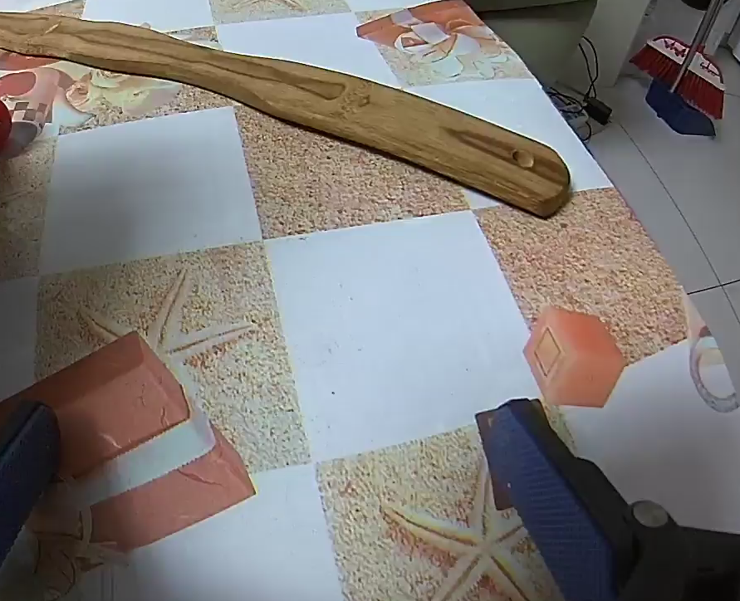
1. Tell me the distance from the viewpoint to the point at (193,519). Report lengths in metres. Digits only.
0.099
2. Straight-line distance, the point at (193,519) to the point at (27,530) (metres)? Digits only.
0.040
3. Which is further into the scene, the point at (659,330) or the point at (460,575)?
point at (659,330)
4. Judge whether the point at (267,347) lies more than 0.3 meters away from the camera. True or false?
false
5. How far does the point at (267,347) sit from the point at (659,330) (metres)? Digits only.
0.117
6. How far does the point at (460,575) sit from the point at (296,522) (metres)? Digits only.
0.039
